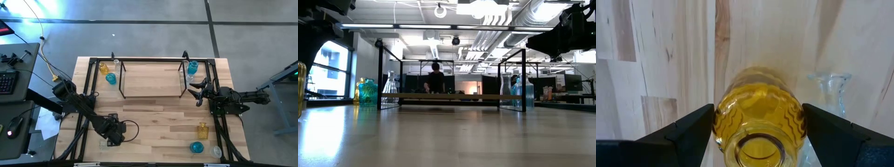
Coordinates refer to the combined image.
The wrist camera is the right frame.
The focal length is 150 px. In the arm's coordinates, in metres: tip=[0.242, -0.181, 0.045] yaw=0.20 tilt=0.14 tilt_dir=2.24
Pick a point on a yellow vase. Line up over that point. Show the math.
Yellow vase: pixel (756, 116)
Going straight down, the gripper lands at: (760, 111)
Gap right in the picture ≈ -0.003 m
Gap up in the picture ≈ 0.006 m (measured in the arm's xy plane; from this camera angle, the point appears below the landing spot)
Picture right, in the arm's axes = (cos(yaw), sin(yaw)) = (cos(0.20), sin(0.20)) = (0.980, 0.199)
Picture up, in the arm's axes = (-sin(yaw), cos(yaw)) = (-0.199, 0.980)
Move = gap right · picture right + gap up · picture up = -0.003 · (0.980, 0.199) + 0.006 · (-0.199, 0.980) = (-0.004, 0.005) m
New position = tip + move = (0.242, -0.181) + (-0.004, 0.005) = (0.238, -0.176) m
Length of the move = √((-0.004)² + 0.005²) = 0.006 m
Lined up already (within 0.02 m)? 0.006 < 0.02, so yes
